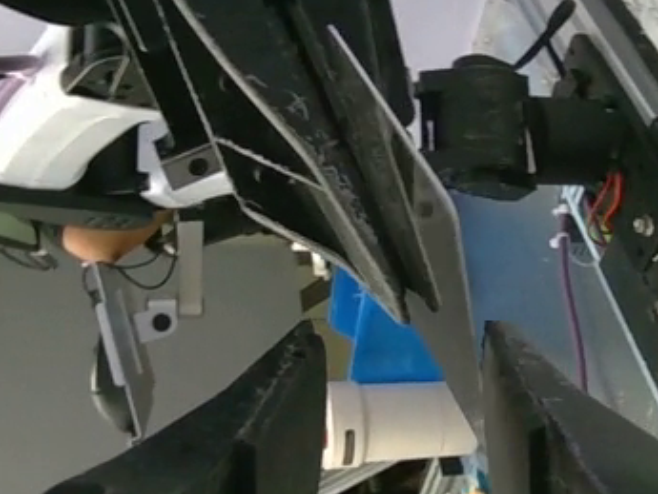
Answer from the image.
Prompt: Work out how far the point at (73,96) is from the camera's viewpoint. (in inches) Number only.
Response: 15.7

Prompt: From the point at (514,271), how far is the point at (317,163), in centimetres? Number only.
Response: 60.8

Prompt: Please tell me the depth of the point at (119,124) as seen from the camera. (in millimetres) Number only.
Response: 434

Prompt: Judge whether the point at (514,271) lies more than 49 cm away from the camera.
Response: Yes.

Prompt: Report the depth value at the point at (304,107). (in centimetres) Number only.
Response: 18.9

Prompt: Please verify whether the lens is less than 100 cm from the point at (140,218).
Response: Yes.

